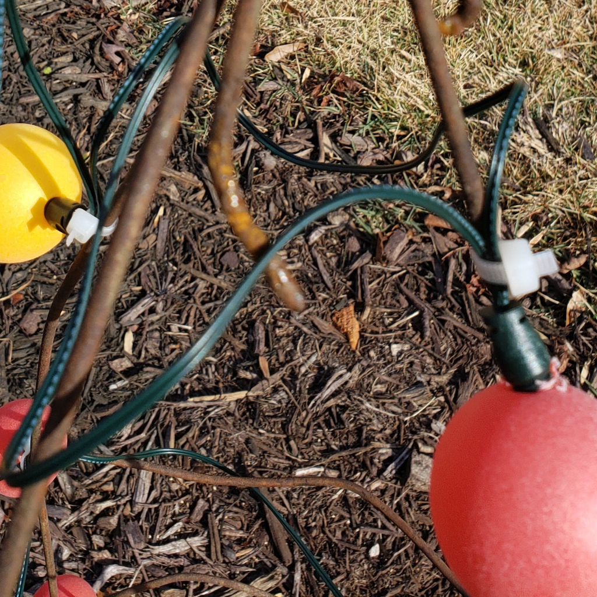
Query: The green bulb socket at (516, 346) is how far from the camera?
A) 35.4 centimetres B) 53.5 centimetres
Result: A
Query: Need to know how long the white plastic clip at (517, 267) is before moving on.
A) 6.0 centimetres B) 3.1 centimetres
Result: B
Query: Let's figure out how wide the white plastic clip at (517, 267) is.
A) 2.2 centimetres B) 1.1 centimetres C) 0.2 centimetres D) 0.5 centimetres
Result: A
